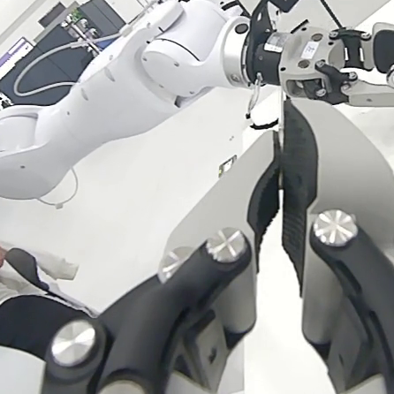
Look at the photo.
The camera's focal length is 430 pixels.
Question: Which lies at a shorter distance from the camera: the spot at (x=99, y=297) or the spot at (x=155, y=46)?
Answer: spot at (x=155, y=46)

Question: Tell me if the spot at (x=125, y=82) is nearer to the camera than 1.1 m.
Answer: Yes

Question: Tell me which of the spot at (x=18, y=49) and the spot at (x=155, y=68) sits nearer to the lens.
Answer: spot at (x=155, y=68)

